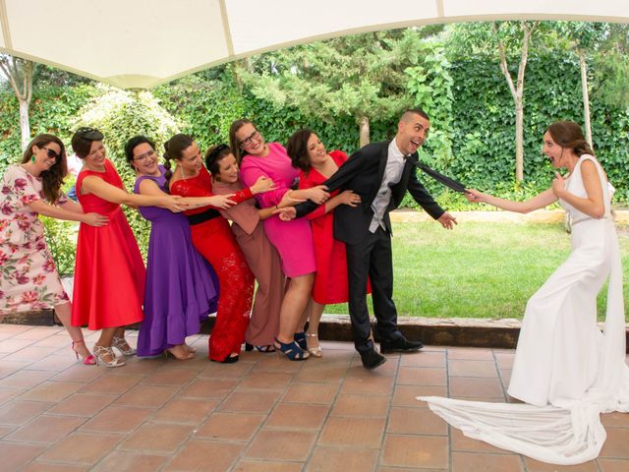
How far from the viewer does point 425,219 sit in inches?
415

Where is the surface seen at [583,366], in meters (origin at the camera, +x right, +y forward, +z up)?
(1.49, 3.54, -0.72)

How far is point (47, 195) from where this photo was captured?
4547 millimetres

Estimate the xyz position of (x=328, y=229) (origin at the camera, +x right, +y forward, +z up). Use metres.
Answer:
(0.10, 4.41, 0.04)

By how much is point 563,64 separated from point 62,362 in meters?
9.25

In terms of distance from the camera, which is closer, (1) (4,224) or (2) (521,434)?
(2) (521,434)

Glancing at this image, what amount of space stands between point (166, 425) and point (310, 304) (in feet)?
4.93

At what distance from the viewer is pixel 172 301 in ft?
14.8

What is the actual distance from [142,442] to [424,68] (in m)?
9.26

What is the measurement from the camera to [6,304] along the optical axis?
4.56 meters

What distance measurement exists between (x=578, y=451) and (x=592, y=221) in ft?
4.28

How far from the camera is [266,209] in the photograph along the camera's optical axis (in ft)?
14.6

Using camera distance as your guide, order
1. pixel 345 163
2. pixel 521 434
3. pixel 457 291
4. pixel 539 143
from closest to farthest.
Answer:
1. pixel 521 434
2. pixel 345 163
3. pixel 457 291
4. pixel 539 143

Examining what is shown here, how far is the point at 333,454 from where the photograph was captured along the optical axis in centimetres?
311

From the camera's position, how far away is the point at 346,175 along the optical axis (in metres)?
4.20

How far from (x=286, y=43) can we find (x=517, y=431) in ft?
11.1

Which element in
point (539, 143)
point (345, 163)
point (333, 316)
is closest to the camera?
point (345, 163)

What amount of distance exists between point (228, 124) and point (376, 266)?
27.6 feet

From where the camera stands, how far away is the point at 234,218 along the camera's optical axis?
4.43 metres

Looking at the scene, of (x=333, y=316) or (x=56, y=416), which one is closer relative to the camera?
(x=56, y=416)

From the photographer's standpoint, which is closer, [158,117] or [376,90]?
[158,117]

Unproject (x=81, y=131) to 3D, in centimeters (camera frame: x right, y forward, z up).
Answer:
(-159, 435, 71)

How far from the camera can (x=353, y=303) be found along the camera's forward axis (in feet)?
13.9
